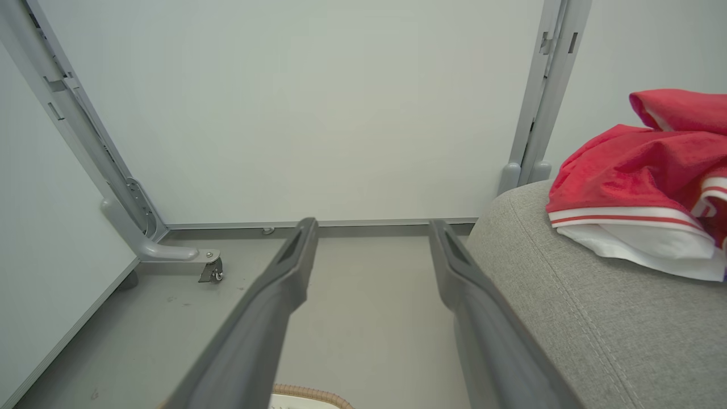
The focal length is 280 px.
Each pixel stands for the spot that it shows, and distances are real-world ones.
Question: I want to know how far the point at (175, 332) is from the point at (416, 99). Reply in plain English.
Answer: Straight line: 738 mm.

Question: Work out how far the point at (243, 36) is from the point at (153, 176). Reply in plain English.
Answer: 451 mm

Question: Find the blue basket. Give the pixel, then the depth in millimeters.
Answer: The camera can't see the blue basket from here.

